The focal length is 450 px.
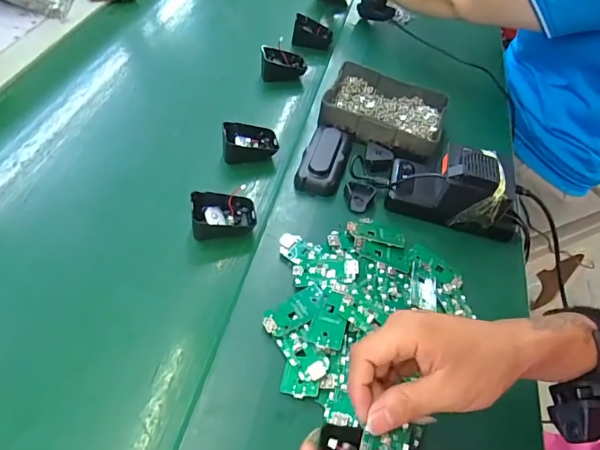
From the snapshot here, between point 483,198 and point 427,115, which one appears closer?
point 483,198

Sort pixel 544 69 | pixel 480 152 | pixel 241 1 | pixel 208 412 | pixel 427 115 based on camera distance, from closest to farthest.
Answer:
pixel 208 412 → pixel 480 152 → pixel 427 115 → pixel 544 69 → pixel 241 1

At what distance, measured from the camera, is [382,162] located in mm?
557

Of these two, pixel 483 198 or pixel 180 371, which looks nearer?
pixel 180 371

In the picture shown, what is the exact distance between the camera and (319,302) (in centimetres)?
42.4

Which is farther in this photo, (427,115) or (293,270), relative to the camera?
(427,115)

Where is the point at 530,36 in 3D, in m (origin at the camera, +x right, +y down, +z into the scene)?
(0.362, -0.296, 0.672)

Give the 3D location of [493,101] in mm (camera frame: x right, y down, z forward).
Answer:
(331, -212, 739)

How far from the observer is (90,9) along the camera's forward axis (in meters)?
0.767

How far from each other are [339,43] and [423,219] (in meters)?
0.401

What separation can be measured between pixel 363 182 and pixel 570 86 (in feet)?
1.303

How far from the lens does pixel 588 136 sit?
678mm

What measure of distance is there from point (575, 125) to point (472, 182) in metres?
0.345

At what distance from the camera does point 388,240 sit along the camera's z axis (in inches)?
18.85

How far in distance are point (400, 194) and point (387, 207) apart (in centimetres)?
2.4

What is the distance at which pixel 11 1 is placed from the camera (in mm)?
718

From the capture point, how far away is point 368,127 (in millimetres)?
568

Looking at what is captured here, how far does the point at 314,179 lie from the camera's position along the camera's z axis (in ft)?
1.695

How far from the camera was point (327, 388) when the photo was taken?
0.384 meters

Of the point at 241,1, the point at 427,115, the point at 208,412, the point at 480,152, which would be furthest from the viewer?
the point at 241,1

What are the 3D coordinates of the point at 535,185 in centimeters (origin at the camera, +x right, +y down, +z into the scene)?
(41.0, -6.9, 75.8)

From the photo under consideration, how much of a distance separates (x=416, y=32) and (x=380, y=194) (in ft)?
1.232

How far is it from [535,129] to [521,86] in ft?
0.261
